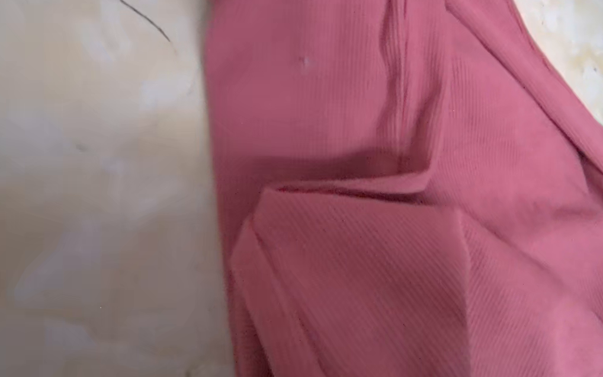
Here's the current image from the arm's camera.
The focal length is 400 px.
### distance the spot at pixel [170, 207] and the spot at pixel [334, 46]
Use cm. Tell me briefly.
It's about 7 centimetres.

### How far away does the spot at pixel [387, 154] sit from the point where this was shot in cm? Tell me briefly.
14 centimetres, roughly.

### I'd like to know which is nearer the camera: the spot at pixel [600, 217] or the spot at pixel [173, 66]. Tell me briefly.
the spot at pixel [173, 66]

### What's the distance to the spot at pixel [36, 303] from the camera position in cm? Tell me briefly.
About 12 centimetres from the camera.

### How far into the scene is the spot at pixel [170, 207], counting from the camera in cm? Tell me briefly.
Depth: 14 centimetres.

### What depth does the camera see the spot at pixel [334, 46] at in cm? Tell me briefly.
Approximately 14 centimetres.

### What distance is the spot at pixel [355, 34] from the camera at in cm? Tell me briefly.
Approximately 14 centimetres.

